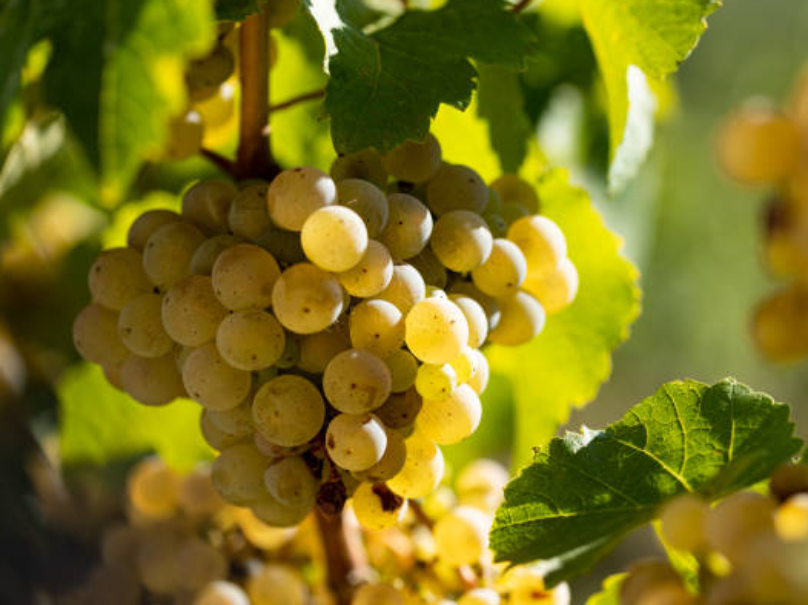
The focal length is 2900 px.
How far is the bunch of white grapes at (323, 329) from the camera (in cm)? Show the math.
Endpoints: (221, 497), (532, 186)
Real size ≈ 9.5 cm
Size in pixels = √((532 − 221)² + (497 − 186)²) = 440 px
Distance from the camera = focal length × real size ÷ size in pixels = 2900 × 9.5 ÷ 440 = 62.6 cm
